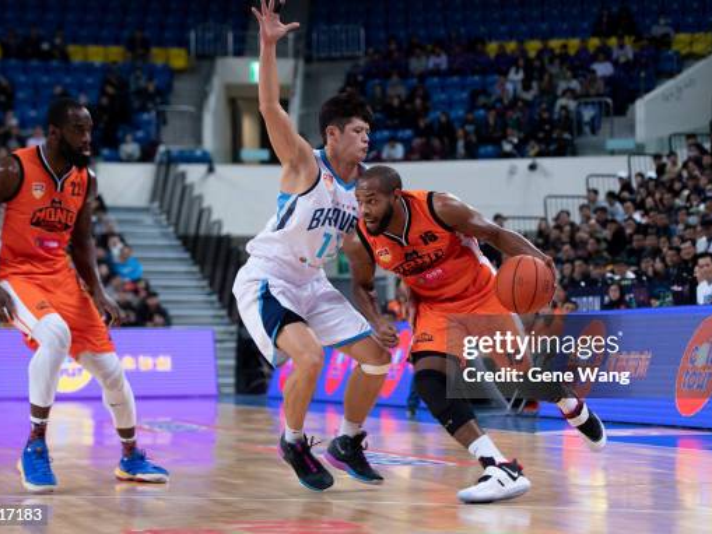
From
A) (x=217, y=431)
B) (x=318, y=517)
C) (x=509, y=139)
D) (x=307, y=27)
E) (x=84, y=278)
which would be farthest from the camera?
(x=307, y=27)

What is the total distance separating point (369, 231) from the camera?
22.0ft

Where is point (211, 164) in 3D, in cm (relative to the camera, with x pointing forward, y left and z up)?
(2541, 291, 208)

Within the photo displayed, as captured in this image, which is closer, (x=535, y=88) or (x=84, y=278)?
(x=84, y=278)

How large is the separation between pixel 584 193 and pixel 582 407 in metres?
16.2

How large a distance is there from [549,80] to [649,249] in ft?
32.6

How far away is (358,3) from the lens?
31157mm

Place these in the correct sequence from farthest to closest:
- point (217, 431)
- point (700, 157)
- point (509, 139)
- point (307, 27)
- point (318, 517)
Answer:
point (307, 27), point (509, 139), point (700, 157), point (217, 431), point (318, 517)

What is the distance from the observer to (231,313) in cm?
2281

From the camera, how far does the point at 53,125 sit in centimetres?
716

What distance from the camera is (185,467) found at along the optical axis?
330 inches

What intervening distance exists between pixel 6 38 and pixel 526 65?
1158cm

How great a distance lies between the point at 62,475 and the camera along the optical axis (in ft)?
25.6

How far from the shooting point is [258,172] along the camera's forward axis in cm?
2555

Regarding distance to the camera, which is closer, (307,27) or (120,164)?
(120,164)

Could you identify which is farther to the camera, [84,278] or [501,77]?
[501,77]

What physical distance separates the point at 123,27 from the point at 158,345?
1409 cm

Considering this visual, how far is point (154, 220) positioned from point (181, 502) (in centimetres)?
1905

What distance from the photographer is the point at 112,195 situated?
82.9ft

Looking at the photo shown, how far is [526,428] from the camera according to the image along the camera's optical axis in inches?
465

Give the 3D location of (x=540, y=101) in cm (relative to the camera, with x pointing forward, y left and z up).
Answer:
(2517, -371, 333)

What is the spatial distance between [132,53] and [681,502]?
24176mm

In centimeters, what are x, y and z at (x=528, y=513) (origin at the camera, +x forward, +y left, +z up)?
(593, -81, -117)
